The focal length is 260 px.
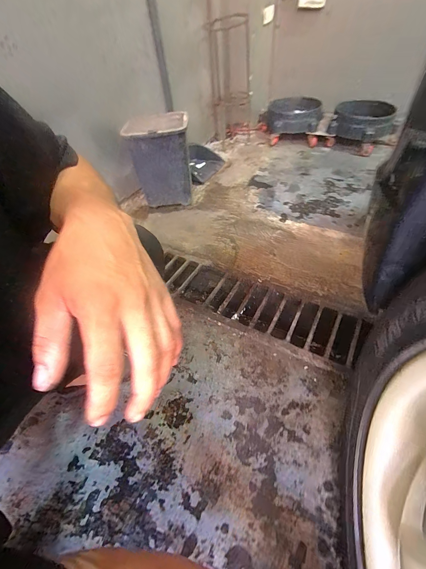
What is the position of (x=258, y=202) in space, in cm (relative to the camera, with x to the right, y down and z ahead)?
(19.2, -34.9, 110.4)

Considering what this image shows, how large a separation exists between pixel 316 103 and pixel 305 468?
1621 mm

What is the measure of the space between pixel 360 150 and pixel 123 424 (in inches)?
61.27

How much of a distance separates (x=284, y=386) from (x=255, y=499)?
220mm

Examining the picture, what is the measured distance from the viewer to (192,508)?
1.521ft

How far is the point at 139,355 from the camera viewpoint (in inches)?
7.12

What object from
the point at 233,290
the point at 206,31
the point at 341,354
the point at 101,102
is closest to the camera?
the point at 341,354

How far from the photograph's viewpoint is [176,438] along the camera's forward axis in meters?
0.543

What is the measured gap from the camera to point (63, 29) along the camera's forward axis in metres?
0.772

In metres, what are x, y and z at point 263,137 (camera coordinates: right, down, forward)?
(0.290, -0.834, 1.479)

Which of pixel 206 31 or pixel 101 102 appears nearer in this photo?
pixel 101 102

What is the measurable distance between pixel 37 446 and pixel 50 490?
8.4 cm

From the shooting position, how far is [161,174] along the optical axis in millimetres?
1010

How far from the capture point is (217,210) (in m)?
1.081

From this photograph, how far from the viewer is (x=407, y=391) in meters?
0.293

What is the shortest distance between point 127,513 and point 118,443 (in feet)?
0.383

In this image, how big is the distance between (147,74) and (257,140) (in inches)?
27.39

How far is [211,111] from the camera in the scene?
4.627ft

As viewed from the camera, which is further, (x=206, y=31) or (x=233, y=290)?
(x=206, y=31)

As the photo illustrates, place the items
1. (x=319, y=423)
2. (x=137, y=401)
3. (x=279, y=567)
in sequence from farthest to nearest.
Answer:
(x=319, y=423)
(x=279, y=567)
(x=137, y=401)

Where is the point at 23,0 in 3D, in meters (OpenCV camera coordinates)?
(-0.513, -0.769, 0.705)

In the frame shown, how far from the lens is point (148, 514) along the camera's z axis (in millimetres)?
466

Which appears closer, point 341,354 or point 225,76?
point 341,354
